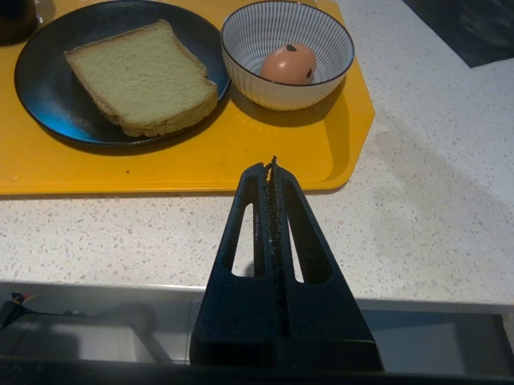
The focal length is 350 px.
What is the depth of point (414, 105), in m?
0.362
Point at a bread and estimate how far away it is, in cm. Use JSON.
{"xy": [140, 72], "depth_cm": 31.0}
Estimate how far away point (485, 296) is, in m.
0.264
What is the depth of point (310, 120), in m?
0.342
